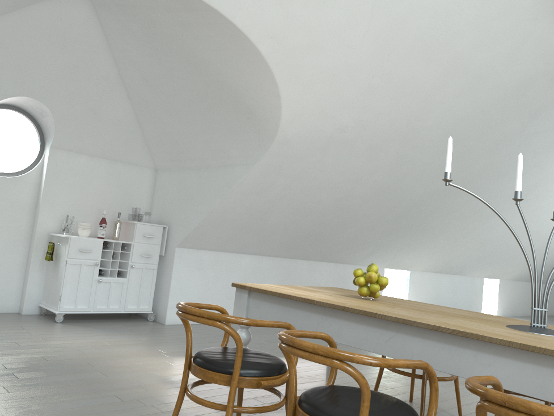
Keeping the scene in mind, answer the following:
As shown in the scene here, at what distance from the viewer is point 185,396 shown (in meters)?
3.35

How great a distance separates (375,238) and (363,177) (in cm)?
193

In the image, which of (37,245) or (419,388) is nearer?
(419,388)

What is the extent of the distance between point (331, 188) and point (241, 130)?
4.96ft

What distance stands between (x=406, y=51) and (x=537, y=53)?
168 cm

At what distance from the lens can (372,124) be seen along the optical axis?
17.2 feet

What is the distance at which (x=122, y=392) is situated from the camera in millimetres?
3289

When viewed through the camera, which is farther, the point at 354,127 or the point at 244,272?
the point at 244,272

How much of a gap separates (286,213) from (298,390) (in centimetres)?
272

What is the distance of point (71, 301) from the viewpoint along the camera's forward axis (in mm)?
5382

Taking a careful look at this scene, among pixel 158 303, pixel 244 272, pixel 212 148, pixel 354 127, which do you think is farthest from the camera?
pixel 244 272

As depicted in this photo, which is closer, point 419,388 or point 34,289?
point 419,388

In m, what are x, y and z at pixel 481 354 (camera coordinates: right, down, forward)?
(0.80, 0.57, 1.99)

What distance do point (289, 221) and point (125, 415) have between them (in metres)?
3.79

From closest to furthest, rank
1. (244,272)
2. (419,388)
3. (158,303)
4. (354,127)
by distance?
1. (419,388)
2. (354,127)
3. (158,303)
4. (244,272)

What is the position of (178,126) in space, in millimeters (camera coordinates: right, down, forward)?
(-1098, -903, 5559)

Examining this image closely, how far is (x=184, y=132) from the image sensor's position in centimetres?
559

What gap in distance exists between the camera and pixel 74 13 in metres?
4.62

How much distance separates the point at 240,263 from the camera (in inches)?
264

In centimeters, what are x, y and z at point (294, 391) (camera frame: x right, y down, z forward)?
(7, 71, 198)

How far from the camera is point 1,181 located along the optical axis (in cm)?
546

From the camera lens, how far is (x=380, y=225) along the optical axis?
7.41 m

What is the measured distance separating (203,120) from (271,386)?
11.5 ft
